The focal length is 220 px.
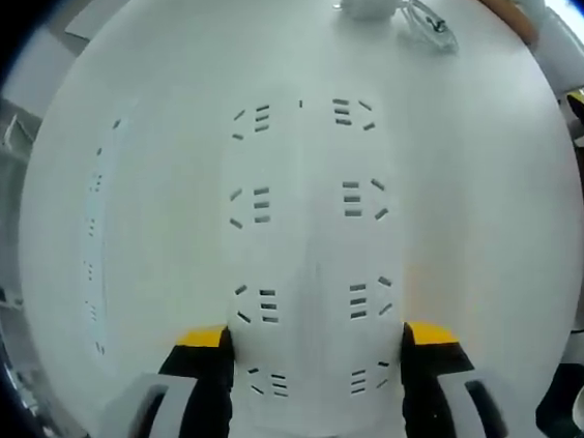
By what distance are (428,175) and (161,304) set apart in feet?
0.646

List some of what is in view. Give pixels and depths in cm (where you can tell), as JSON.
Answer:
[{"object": "white power strip", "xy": [308, 245], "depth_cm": 8.4}, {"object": "white charger", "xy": [370, 3]}]

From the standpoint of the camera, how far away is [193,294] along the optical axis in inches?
4.82

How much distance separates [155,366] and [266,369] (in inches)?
4.64

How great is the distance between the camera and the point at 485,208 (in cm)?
10.8

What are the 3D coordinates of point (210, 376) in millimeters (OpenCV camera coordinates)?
(-33, 59, 63)

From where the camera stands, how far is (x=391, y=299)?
8.4cm

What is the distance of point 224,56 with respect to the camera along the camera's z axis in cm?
14.4

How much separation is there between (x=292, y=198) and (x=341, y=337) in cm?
6.0

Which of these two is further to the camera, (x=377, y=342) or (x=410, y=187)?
(x=410, y=187)

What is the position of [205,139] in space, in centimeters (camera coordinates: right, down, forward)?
(-5.9, -5.4, 13.4)

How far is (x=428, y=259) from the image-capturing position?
11.0 cm

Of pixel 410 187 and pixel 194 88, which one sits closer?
pixel 410 187

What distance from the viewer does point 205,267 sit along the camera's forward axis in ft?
0.404

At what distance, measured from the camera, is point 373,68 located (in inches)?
5.04

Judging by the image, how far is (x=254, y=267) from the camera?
0.291 ft

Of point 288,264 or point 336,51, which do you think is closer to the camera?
point 288,264

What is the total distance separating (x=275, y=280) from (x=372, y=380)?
6.8 centimetres
